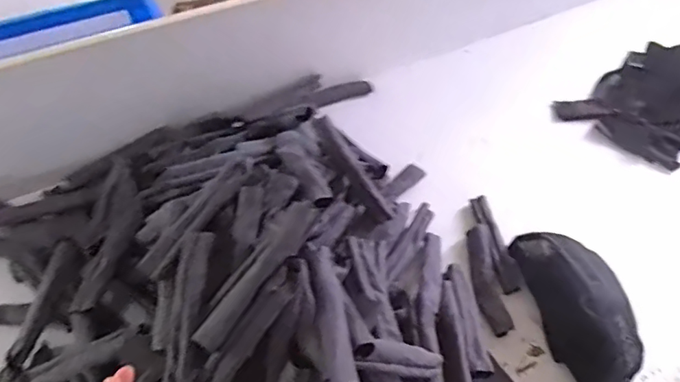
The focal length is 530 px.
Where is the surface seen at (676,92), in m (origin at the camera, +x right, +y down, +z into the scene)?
(0.712, -0.208, 1.040)

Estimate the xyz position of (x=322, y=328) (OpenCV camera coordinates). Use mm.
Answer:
(-18, 158, 620)

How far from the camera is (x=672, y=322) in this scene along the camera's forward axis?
31.15 inches

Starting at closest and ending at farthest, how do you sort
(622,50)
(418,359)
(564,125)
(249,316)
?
(249,316)
(418,359)
(564,125)
(622,50)

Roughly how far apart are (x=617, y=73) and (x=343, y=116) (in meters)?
0.628

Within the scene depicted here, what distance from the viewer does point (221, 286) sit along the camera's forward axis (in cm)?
65.2

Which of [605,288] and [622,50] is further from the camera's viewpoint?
[622,50]

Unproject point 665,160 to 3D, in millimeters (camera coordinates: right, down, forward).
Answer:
(651, -61, 988)

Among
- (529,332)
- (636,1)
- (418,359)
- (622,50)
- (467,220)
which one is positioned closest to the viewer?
(418,359)

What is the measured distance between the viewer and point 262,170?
73.4 centimetres

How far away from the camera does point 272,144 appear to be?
2.726ft

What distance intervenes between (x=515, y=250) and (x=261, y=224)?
43.3 centimetres

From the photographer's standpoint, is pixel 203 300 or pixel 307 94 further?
pixel 307 94

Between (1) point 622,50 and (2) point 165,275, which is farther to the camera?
(1) point 622,50

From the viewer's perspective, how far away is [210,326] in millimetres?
620

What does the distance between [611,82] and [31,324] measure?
3.811 feet

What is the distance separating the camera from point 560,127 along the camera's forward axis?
1.056 meters

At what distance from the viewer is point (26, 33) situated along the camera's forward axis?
129.7 centimetres

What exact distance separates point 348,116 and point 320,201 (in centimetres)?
41.7

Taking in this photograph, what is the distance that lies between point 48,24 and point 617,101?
130.5cm

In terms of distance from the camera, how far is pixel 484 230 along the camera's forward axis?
879 millimetres

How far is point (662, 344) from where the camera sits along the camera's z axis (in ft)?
2.497

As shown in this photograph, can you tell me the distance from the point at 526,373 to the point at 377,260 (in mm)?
280
